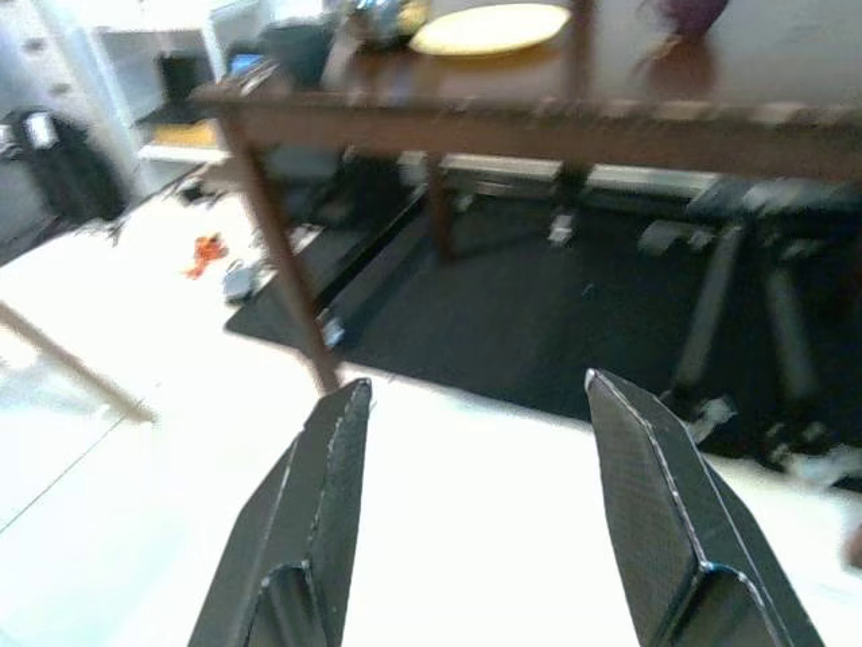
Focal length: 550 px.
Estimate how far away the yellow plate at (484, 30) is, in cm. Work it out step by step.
Actual span ≈ 21.2 cm
Edge pixels: (413, 38), (564, 22)
Span in the image = √((564 - 413)² + (38 - 22)²) = 152 px
Depth = focal length · actual span / span in the image = 550 · 21.2 / 152 = 76.7 cm
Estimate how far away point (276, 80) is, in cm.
77.0
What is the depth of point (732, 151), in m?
0.500
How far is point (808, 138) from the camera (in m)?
0.468
